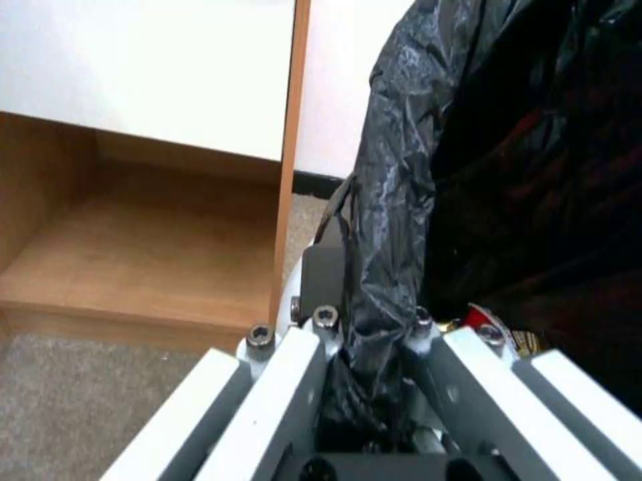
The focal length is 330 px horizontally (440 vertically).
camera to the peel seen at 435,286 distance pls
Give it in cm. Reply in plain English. I don't see any peel in this image.
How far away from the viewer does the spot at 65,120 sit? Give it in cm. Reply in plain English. Close to 30.8 cm.
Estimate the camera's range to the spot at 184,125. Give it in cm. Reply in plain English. Looks like 31.7 cm.
